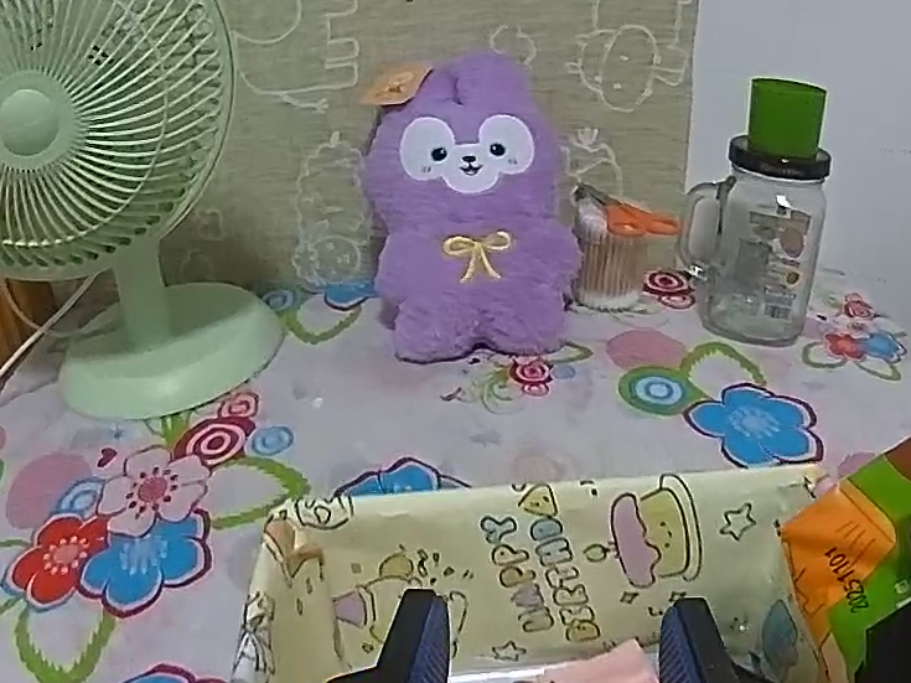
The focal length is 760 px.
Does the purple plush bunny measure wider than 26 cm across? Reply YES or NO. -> NO
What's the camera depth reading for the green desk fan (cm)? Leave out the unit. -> 28.6
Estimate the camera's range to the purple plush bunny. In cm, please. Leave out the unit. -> 48.2
